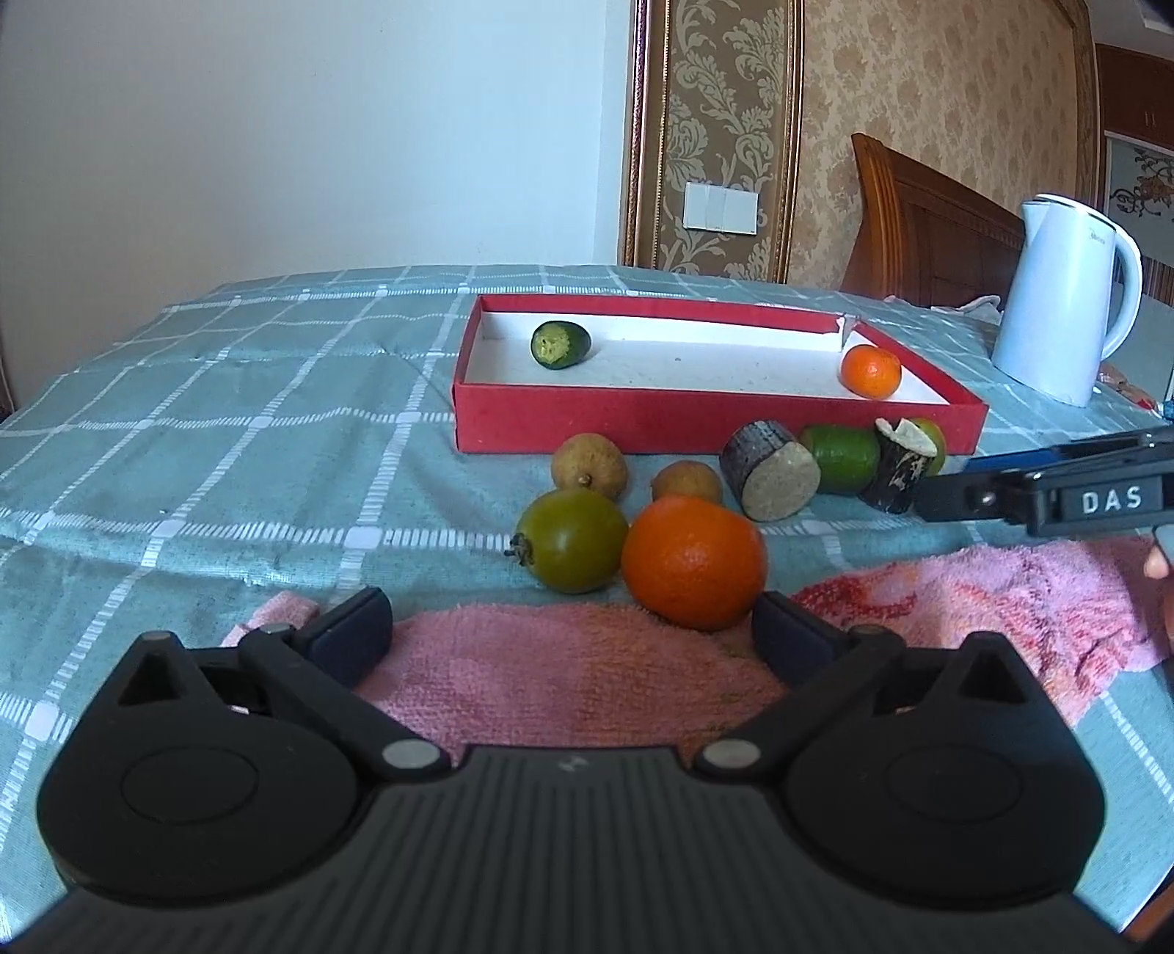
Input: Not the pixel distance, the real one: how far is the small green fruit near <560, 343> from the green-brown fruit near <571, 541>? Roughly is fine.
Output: 20 cm
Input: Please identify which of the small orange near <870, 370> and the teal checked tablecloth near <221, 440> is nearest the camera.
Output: the teal checked tablecloth
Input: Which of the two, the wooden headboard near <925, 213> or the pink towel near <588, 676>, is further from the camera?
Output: the wooden headboard
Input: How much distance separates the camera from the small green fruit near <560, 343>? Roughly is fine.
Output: 33 cm
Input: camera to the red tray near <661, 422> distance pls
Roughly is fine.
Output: 25 cm
